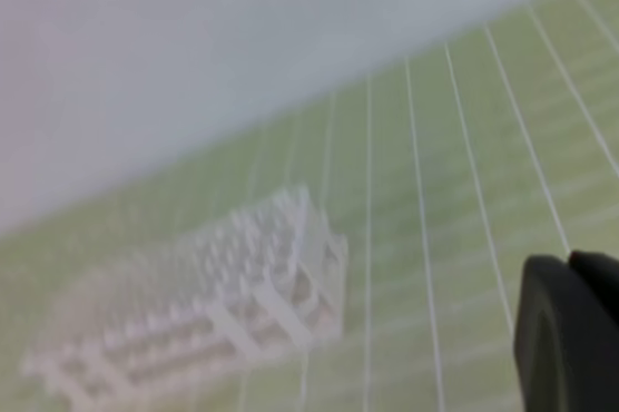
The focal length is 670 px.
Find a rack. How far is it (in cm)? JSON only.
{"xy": [298, 295], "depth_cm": 46.4}
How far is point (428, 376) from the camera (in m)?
0.409
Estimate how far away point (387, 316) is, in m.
0.465
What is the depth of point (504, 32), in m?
0.709
